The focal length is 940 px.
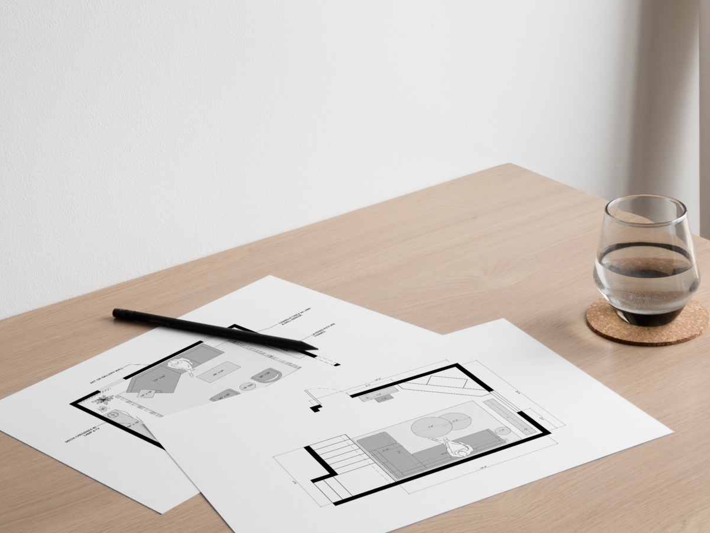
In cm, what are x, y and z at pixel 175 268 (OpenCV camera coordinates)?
(-20, 0, 107)

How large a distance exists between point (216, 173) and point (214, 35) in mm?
155

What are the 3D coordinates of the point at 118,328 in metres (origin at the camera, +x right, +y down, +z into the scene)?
(-0.24, 0.06, 0.95)

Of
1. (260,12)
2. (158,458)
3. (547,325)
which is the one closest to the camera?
(158,458)

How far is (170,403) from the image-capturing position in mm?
805

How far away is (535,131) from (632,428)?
2.17 feet

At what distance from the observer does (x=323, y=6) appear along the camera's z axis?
3.53 feet

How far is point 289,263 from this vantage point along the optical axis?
1.05 m

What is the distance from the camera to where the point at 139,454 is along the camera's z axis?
74 centimetres

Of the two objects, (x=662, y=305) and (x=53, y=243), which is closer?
(x=662, y=305)

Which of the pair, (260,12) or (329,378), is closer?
(329,378)

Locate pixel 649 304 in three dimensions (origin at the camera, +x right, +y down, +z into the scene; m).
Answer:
(0.26, 0.03, 0.83)

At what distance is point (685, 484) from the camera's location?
655 millimetres

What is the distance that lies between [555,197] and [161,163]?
18.9 inches

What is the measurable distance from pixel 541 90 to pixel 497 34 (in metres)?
0.11

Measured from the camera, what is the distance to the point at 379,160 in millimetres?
1185

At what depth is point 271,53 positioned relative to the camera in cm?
106

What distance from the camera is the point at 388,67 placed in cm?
115

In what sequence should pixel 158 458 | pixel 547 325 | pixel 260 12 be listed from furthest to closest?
pixel 260 12 > pixel 547 325 > pixel 158 458

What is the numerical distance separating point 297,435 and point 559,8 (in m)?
0.77

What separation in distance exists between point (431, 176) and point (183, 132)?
35cm

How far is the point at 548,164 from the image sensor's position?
4.37 ft
